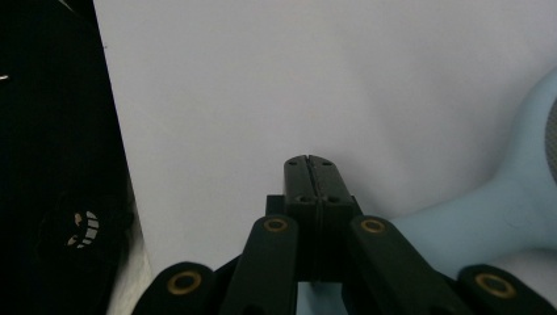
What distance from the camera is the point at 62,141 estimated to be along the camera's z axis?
0.177 metres

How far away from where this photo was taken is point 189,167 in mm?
135

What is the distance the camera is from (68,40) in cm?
20.1

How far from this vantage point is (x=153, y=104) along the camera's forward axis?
14.9cm

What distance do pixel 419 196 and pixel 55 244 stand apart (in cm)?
19.5

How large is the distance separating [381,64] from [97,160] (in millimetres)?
173

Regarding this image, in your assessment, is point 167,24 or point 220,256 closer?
point 220,256

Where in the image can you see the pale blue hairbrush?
(499, 217)

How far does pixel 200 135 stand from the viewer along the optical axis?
138mm

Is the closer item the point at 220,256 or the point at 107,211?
the point at 220,256

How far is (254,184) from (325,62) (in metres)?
0.064

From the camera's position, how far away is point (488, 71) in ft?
0.364

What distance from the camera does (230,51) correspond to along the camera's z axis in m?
0.145

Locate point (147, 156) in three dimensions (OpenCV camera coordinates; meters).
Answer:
(-0.065, 0.000, 0.143)

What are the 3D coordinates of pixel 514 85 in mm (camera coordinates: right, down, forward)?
(89, -27, 107)

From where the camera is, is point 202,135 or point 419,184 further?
point 202,135

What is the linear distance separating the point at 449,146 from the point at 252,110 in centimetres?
8.3

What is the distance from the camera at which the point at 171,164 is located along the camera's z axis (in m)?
0.138
